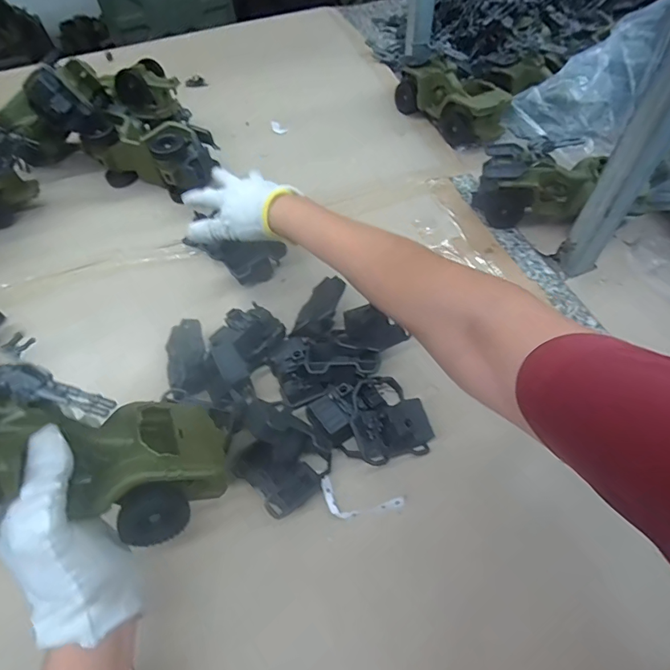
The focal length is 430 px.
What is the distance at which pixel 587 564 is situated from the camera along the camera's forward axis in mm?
332

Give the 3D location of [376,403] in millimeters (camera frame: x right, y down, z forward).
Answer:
(38, 64, 398)

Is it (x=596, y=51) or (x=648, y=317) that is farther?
(x=596, y=51)

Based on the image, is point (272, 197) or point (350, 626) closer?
point (350, 626)

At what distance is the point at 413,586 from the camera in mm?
362

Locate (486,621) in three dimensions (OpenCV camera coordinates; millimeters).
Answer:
(121, 229, 343)

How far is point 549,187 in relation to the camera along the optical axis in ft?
1.71

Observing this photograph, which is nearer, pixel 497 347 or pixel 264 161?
pixel 497 347

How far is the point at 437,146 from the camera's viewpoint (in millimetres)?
652

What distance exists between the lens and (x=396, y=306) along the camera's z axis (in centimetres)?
33.0

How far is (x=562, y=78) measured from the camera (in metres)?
0.60

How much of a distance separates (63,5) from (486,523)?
2628mm

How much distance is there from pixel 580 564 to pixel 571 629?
0.153 feet

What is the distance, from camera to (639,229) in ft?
1.76

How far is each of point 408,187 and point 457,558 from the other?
17.68 inches

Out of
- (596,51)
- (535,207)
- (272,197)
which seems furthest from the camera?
(596,51)

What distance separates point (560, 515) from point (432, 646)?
0.15m

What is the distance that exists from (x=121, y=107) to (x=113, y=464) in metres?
0.57

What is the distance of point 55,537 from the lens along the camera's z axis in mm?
236

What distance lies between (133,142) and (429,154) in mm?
410

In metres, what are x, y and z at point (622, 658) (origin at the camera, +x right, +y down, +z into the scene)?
(0.204, 0.230, 0.306)

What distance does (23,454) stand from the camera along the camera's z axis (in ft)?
0.80

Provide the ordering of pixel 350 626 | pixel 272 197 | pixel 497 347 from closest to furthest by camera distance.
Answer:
1. pixel 497 347
2. pixel 350 626
3. pixel 272 197
